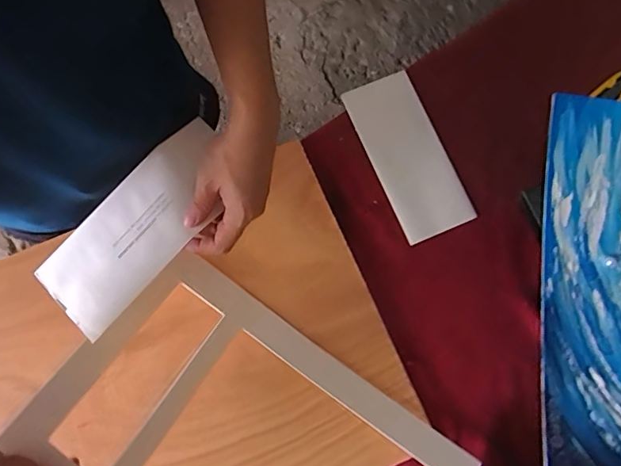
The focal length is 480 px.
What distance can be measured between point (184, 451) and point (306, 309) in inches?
8.43

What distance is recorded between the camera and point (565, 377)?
516mm

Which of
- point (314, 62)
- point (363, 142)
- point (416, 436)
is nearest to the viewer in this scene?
point (416, 436)

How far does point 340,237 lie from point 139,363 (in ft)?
0.928

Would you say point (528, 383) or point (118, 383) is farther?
point (528, 383)

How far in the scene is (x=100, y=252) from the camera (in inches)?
18.13

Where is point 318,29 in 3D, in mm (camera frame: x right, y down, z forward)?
(19, -628, 1454)

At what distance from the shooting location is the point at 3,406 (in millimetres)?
517

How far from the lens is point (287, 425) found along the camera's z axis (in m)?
0.560

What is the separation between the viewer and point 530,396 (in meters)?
0.599

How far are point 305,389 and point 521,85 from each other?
59.1 cm

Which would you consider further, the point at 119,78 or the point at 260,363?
the point at 260,363

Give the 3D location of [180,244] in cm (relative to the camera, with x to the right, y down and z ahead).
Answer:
(-13.2, 1.1, 46.6)

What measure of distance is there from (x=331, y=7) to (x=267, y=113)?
1195mm

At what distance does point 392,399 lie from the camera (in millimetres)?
573

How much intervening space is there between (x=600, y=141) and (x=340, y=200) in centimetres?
28.8

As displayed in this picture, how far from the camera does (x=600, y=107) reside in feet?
1.831

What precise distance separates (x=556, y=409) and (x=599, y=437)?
0.047 meters

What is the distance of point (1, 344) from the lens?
0.534 m

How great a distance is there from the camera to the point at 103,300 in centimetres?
44.7

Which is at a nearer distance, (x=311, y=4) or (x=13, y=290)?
(x=13, y=290)

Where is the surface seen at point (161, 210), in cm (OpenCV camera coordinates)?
(-15.4, -2.3, 47.3)

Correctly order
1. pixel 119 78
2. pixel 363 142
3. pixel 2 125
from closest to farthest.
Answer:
1. pixel 2 125
2. pixel 119 78
3. pixel 363 142
